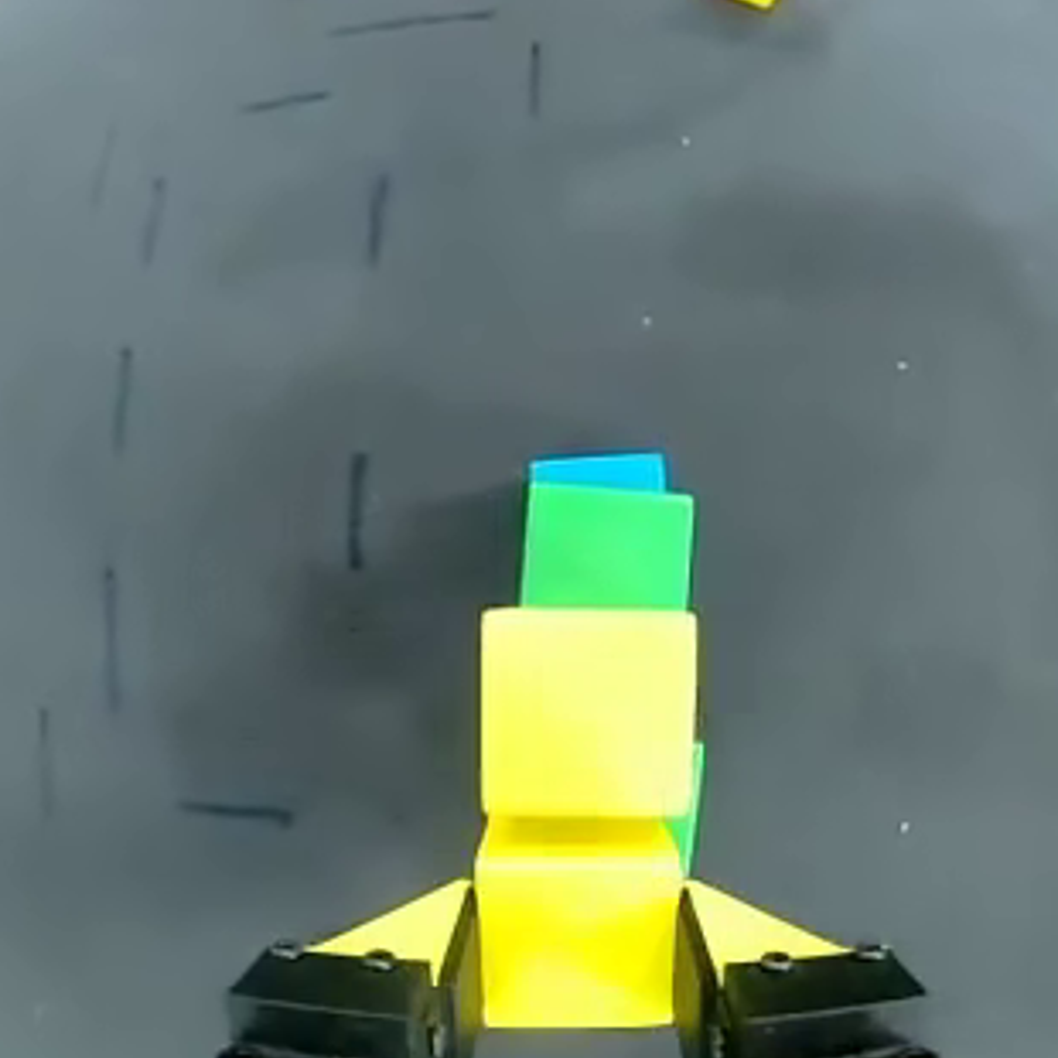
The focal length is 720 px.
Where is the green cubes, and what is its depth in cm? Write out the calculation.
Position in the image: (612, 547)
Edge pixels: (527, 543), (691, 555)
Span in the image = sqrt((691 - 527)^2 + (555 - 543)^2) = 164 px
Actual span: about 3.0 cm
Depth = focal length * actual span / span in the image = 720 * 3.0 / 164 = 13.2 cm
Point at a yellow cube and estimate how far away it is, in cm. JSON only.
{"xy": [578, 899], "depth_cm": 10.6}
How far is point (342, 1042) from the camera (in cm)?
7.0
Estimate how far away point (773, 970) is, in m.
0.08
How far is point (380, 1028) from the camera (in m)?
0.07
